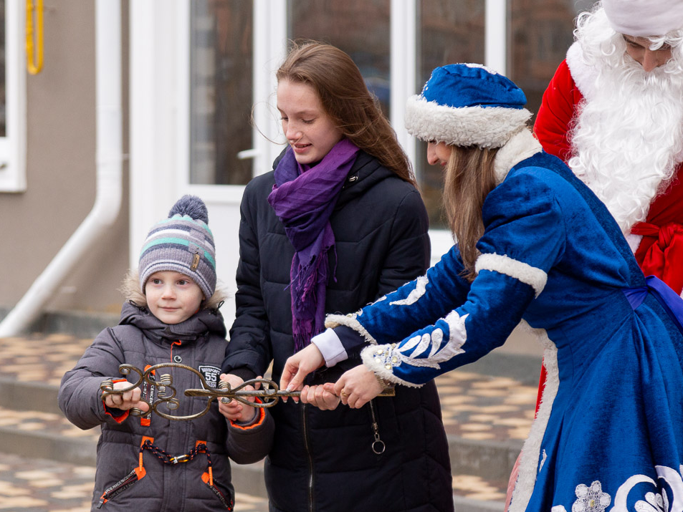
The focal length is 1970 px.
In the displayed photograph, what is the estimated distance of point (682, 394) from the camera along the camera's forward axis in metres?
4.04

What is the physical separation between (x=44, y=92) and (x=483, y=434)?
7.20 meters

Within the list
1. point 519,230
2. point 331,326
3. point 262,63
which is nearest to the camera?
point 519,230

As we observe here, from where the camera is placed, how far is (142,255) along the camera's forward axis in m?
5.53

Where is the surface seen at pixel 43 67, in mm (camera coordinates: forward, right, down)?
(15345, -2323, -1469)

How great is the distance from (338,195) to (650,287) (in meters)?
1.08

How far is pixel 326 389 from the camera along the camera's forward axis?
14.3 ft

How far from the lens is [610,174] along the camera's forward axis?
4894mm

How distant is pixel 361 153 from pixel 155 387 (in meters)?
0.82

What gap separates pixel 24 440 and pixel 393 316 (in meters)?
6.72

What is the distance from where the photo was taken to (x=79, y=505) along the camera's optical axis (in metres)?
9.21

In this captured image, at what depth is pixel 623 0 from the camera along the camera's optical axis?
15.3 feet

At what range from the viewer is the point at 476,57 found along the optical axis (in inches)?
470

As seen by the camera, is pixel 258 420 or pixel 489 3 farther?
pixel 489 3

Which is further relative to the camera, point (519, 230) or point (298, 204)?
point (298, 204)

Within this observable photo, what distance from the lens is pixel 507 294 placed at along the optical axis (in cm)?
392

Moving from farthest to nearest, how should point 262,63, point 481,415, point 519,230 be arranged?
point 262,63 → point 481,415 → point 519,230

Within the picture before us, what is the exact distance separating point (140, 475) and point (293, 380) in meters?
0.79

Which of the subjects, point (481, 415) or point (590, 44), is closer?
point (590, 44)

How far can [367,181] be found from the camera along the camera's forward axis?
5.11 metres

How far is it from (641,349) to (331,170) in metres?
1.21

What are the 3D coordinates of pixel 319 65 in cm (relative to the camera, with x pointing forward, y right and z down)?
(503, -6, -49)

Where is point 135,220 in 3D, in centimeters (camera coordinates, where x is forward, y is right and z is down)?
(1417, -149, -26)
